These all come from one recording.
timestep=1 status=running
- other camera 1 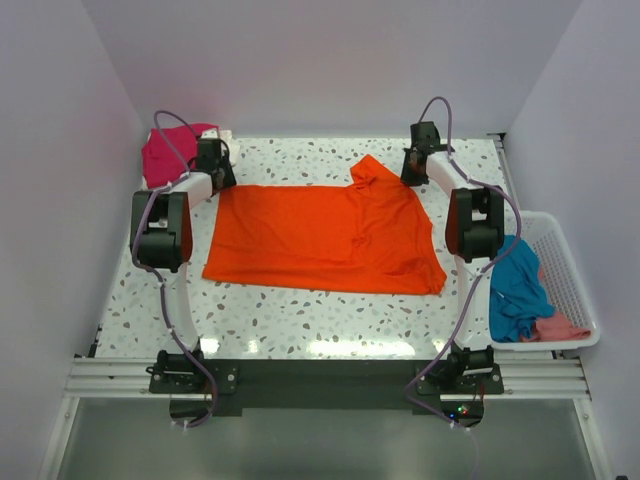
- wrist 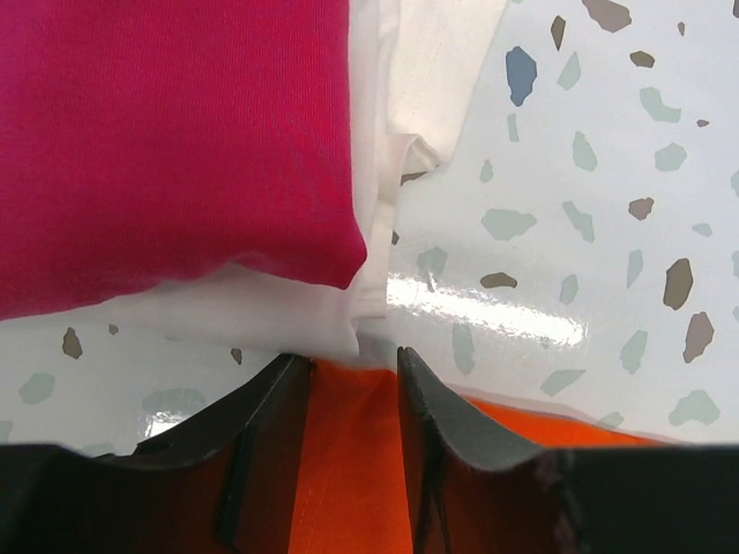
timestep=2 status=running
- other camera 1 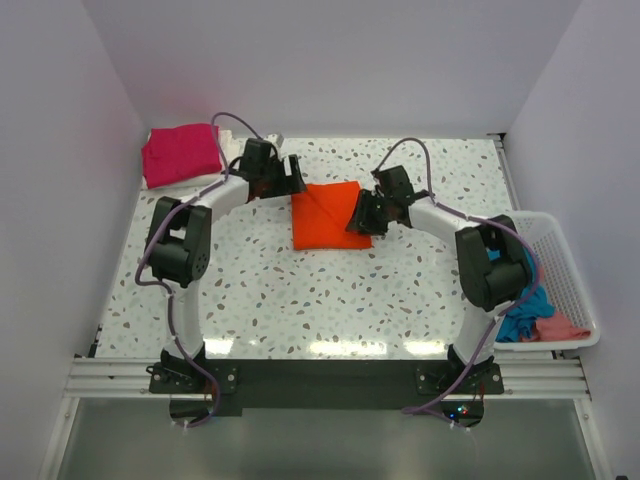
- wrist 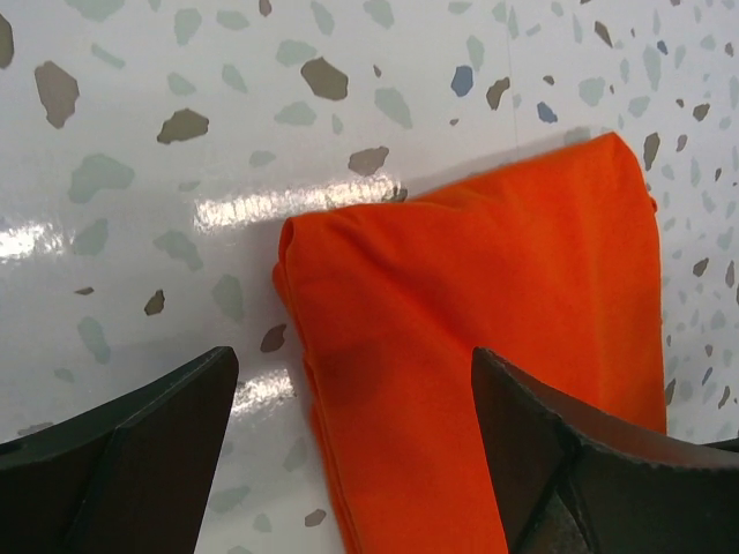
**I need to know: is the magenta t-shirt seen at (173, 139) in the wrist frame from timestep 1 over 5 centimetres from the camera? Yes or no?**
Yes

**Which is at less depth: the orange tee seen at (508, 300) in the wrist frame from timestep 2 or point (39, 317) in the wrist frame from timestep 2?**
point (39, 317) in the wrist frame from timestep 2

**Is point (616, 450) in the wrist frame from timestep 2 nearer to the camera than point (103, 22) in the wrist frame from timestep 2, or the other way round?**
point (616, 450) in the wrist frame from timestep 2

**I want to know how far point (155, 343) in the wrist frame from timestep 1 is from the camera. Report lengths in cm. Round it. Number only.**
15

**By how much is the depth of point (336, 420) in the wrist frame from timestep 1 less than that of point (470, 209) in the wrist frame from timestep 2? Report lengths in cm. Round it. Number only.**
4

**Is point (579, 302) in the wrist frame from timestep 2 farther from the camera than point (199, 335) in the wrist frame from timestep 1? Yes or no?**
Yes

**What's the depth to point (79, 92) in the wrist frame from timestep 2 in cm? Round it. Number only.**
15

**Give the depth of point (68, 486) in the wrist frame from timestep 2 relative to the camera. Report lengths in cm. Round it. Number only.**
7

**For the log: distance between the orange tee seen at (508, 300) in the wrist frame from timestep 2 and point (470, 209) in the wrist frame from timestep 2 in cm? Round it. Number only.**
5

